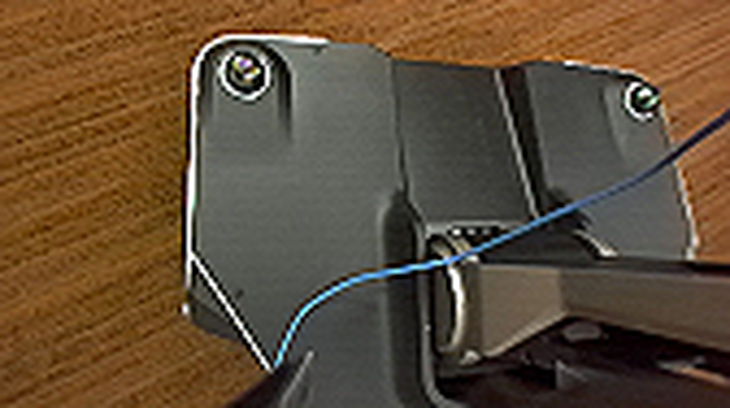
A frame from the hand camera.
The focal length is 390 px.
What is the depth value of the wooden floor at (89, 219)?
Approximately 24.8 inches
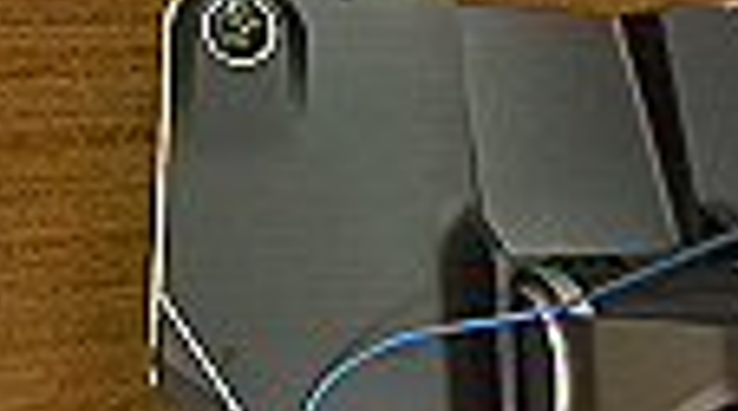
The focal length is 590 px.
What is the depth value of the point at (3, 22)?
Approximately 27.5 inches
